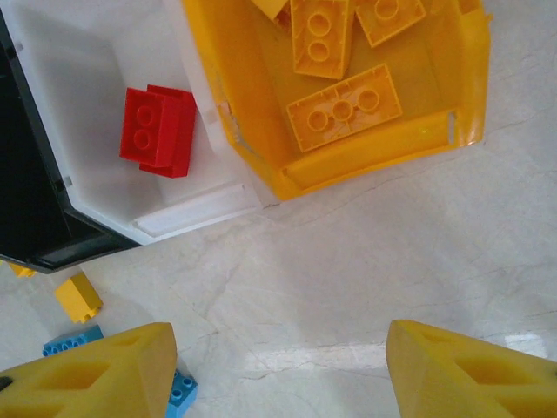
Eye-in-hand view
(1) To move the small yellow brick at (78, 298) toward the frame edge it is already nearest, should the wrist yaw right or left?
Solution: Right.
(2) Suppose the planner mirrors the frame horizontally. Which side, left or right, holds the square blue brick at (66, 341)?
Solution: Right.
